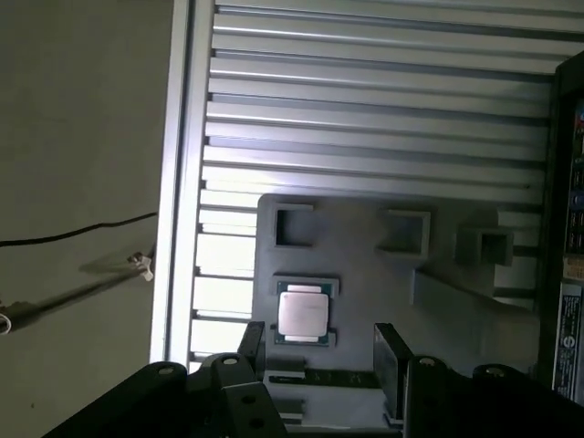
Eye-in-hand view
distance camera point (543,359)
Approx. 320 millimetres
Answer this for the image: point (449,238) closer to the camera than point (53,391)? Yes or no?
Yes
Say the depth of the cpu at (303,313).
Approx. 309 millimetres
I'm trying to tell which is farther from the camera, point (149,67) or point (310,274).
Point (149,67)
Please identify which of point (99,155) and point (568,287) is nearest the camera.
Point (568,287)
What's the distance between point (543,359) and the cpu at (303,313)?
Approx. 221 millimetres
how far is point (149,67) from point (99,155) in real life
Approx. 325 millimetres
